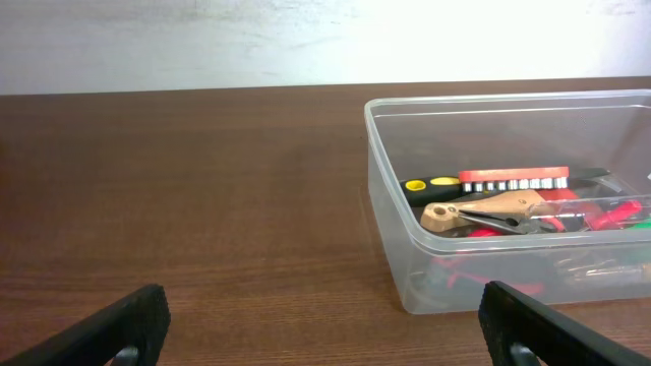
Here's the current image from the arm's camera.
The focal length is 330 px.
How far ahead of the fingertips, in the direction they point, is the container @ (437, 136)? About 26.1 cm.
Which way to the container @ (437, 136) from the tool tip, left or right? Right.
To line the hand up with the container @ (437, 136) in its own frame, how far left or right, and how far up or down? Right by 11.5 cm; down by 3.5 cm.
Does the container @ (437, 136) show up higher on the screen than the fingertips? Yes.
